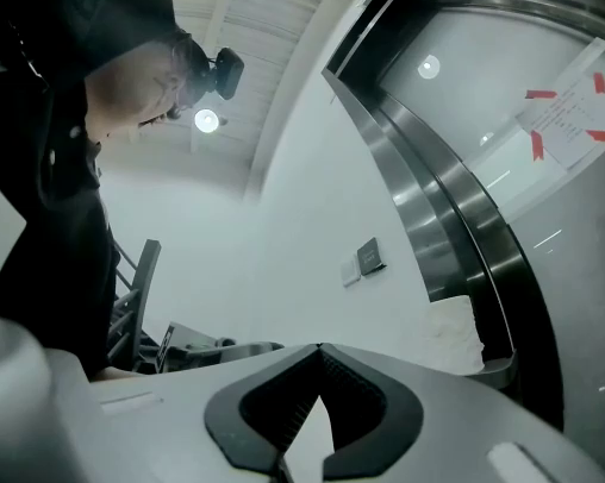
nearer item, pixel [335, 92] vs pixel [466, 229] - Pixel [466, 229].
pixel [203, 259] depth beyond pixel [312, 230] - 235.8 centimeters.
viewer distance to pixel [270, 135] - 396.4 centimeters.
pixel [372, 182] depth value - 56.4 centimeters.
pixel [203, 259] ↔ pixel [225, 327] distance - 136.2 centimeters.
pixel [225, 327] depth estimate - 285.3 centimeters.
